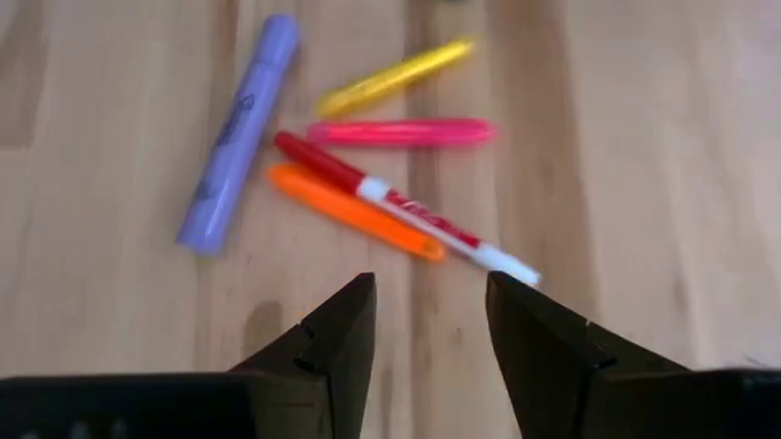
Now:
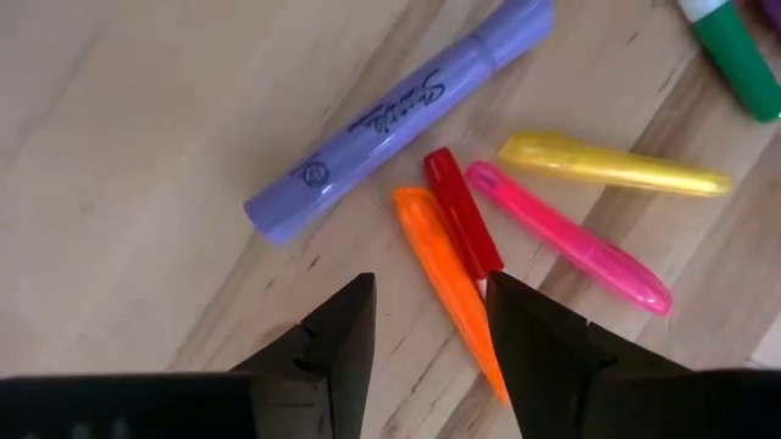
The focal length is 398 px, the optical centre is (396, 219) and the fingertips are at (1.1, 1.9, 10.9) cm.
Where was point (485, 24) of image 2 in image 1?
[258, 47]
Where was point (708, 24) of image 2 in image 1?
out of view
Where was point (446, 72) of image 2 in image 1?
[249, 87]
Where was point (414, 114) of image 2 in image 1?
[245, 119]
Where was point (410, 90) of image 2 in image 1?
[234, 109]
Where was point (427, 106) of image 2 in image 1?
[251, 111]
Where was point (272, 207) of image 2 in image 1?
[195, 228]
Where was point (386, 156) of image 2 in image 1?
[249, 156]
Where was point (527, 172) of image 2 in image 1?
[347, 111]
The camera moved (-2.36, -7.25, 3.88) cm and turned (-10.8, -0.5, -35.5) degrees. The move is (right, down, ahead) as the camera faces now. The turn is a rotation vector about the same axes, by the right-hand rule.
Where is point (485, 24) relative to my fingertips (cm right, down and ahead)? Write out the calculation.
Match in image 1: (258, 47)
Lens distortion: small
Without the rotation = (258, 47) rotated by (10.8, 0.5, 35.5) degrees = (410, -102)
Shift in y = -102 - 24 = -126 px
Pixels from centre = -102 - 219 = -321 px
Depth = (focal length * move down - pixels from centre * move ahead) / shift = (398 * (-7.25) - (-321) * 3.88) / (-126) = (-2885.5 - (-1245.48)) / (-126) = -1640.02 / (-126) = 13.0 cm
Right of the camera = (x - centre x) * depth / focal length = (485 - 396) * 13.0 / 398 = 2.9 cm
Down from the camera = (y - centre y) * depth / focal length = (24 - 219) * 13.0 / 398 = -6.4 cm
From the fingertips = (right, down, depth) - fingertips = (2.9, -6.4, 13.0) - (1.1, 1.9, 10.9) = (1.8, -8.3, 2.1) cm
Between the fingers? no
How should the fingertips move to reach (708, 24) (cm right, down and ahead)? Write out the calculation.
Match in image 1: out of view, so can't triangulate
Depth: about 14.2 cm
Right of the camera: about 11.3 cm
Down from the camera: about -7.0 cm
From the fingertips = (right, down, depth) - fingertips = (11.3, -7.0, 14.2) - (1.1, 1.9, 10.9) = (10.2, -8.9, 3.3) cm
Between the fingers? no
